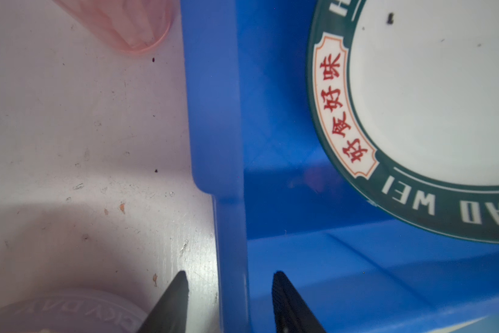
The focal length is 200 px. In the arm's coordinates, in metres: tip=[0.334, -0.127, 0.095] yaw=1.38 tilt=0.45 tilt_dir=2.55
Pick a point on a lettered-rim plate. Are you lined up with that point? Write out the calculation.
Lettered-rim plate: pixel (472, 212)
Where the gripper would land: (228, 286)
Offset right in the picture ≈ 0.153 m
Offset up in the picture ≈ 0.022 m
Picture right, in the arm's axes = (cos(yaw), sin(yaw)) = (cos(1.38), sin(1.38)) = (0.190, 0.982)
Picture up, in the arm's axes = (-sin(yaw), cos(yaw)) = (-0.982, 0.190)
Move = offset right × picture right + offset up × picture up = 0.153 × (0.190, 0.982) + 0.022 × (-0.982, 0.190) = (0.007, 0.154) m
New position = tip + move = (0.334, -0.127) + (0.007, 0.154) = (0.341, 0.027) m
Distance to move = √(0.007² + 0.154²) = 0.154 m
Lined up (within 0.02 m)? 0.154 ≥ 0.02, so no
